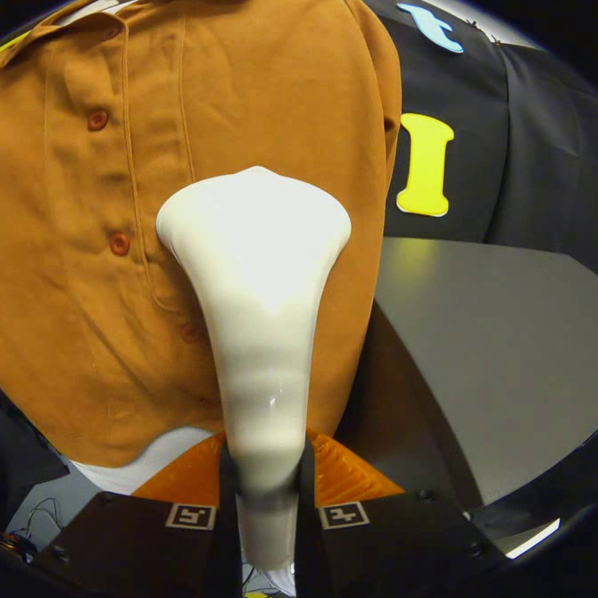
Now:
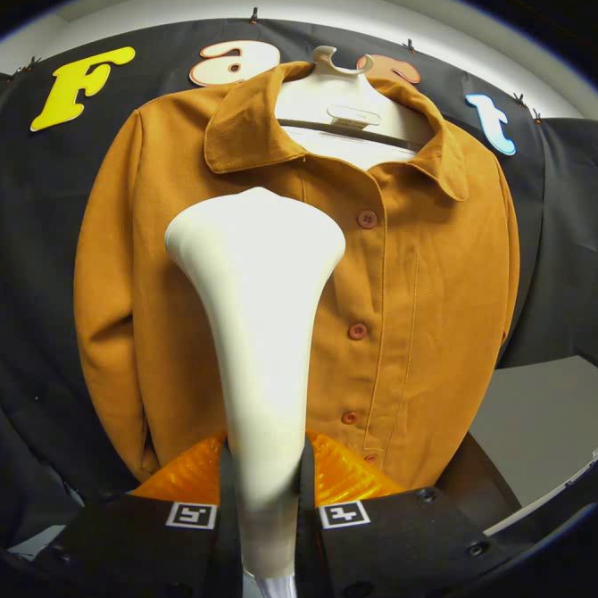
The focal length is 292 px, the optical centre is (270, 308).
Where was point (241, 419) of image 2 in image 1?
moved
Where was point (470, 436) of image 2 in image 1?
[379, 309]
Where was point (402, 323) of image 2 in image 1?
[159, 100]
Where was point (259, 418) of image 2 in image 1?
moved
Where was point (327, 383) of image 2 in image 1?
[71, 199]
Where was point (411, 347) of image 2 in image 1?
[183, 129]
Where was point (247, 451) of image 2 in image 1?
moved
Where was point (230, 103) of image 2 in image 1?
out of view
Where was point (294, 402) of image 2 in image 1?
moved
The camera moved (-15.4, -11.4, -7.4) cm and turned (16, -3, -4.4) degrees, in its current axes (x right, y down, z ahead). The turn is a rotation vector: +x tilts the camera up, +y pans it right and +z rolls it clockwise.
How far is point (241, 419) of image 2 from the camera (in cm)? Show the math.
In image 1: it moved, so can't triangulate
Estimated depth ≈ 10.8 cm
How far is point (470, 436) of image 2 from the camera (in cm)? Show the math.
In image 1: (379, 309)
Lens distortion: too large to triangulate
Estimated depth ≈ 25.1 cm
